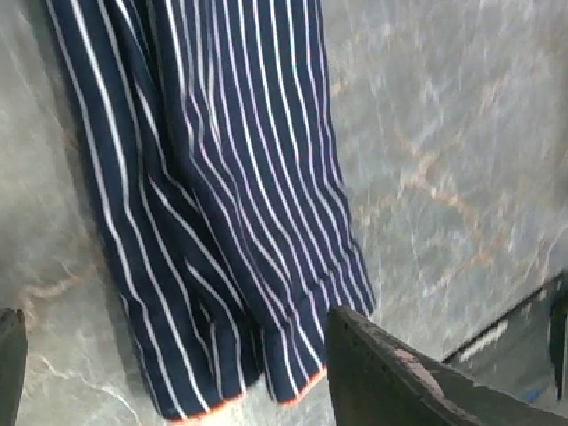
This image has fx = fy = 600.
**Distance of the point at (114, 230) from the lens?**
6.1 in

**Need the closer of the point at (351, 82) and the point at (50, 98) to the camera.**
the point at (50, 98)

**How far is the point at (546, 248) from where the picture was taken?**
14.6 in

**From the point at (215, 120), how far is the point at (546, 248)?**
10.5 in

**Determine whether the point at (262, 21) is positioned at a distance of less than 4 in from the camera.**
no

